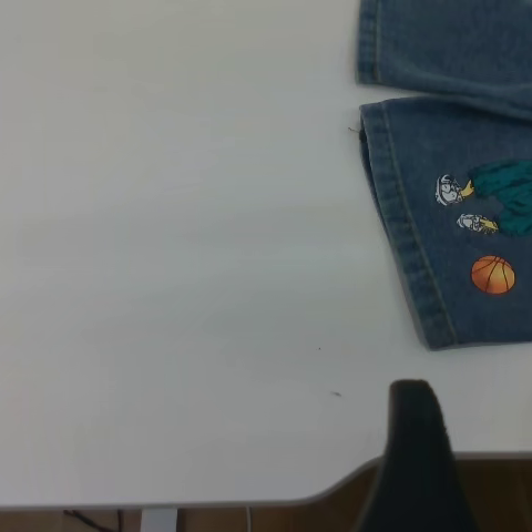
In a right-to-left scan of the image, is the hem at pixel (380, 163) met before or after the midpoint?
Before.

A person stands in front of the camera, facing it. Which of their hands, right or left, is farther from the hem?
Right.

